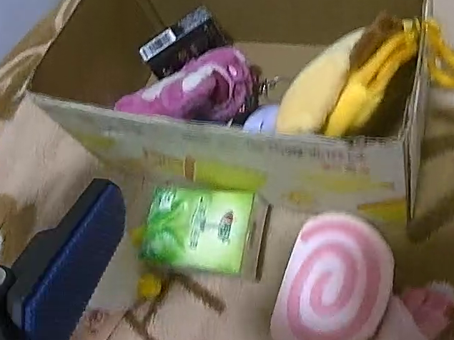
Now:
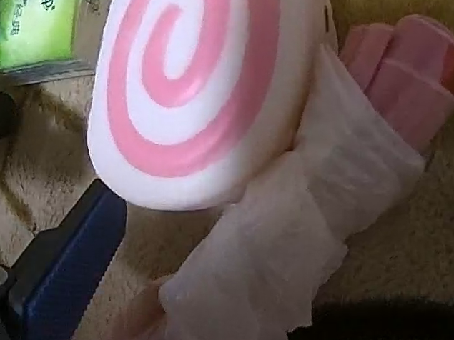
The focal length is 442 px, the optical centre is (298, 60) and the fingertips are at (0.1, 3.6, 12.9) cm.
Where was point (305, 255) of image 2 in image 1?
out of view
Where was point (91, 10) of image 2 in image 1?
[250, 245]
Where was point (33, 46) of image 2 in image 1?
[209, 260]
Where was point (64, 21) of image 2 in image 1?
[236, 251]
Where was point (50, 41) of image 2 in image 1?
[224, 261]
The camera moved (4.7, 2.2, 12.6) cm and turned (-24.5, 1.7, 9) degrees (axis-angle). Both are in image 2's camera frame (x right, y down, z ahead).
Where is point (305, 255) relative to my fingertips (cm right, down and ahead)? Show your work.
Match in image 1: out of view, so can't triangulate
Estimated depth ~ 7.9 cm
Right of the camera ~ 0.1 cm
Down from the camera ~ 3.7 cm
From the fingertips = (right, down, depth) - fingertips = (0.1, 3.7, 7.9) - (0.1, 3.6, 12.9) = (0.0, 0.1, -5.0) cm
If I closed now, would that point be between the fingertips? maybe
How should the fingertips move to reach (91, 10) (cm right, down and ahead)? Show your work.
Match in image 1: (250, 245)
Lens distortion: too large to triangulate
Estimated depth ~ 14.6 cm
Right of the camera ~ -7.4 cm
Down from the camera ~ -1.8 cm
From the fingertips = (right, down, depth) - fingertips = (-7.4, -1.8, 14.6) - (0.1, 3.6, 12.9) = (-7.5, -5.4, 1.7) cm
If I closed now, would that point be between the fingertips? no
